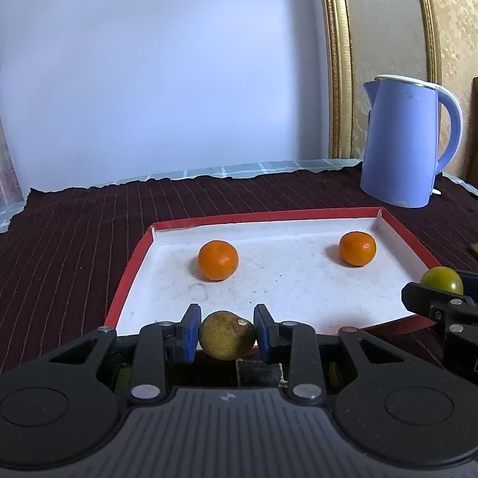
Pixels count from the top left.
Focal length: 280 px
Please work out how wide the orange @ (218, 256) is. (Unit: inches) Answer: roughly 1.6 inches
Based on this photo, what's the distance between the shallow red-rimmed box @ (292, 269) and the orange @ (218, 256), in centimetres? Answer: roughly 8.4 centimetres
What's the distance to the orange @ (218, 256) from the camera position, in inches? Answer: roughly 11.0 inches
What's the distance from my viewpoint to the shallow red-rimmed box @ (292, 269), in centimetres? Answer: roughly 29.9 centimetres
